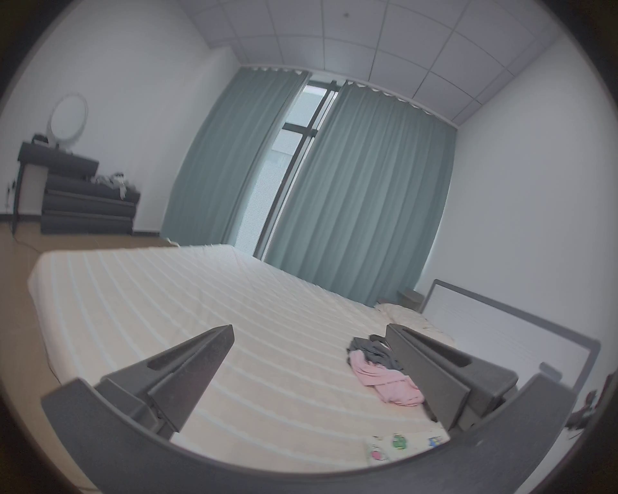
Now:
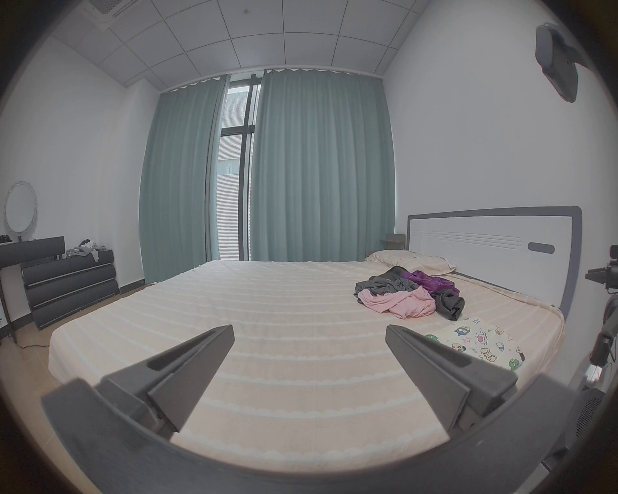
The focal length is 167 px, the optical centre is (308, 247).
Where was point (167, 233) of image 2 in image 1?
[197, 199]
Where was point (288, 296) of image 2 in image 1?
[279, 322]
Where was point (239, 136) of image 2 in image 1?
[299, 135]
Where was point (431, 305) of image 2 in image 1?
[419, 397]
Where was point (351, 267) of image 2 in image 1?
[357, 311]
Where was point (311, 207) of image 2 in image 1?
[342, 232]
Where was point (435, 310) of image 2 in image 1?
[421, 403]
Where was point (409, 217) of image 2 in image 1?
[436, 281]
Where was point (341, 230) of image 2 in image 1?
[362, 266]
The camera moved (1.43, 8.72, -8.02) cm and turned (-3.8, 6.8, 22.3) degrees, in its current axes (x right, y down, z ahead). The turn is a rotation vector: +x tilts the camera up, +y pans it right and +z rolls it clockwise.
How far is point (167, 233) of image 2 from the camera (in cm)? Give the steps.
Same point in image 1: (197, 199)
Lens distortion: too large to triangulate
Depth by eye ~ 171.4 cm
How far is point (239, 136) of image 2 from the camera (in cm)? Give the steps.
Same point in image 1: (299, 135)
Lens distortion: too large to triangulate
Depth by eye ~ 175.7 cm
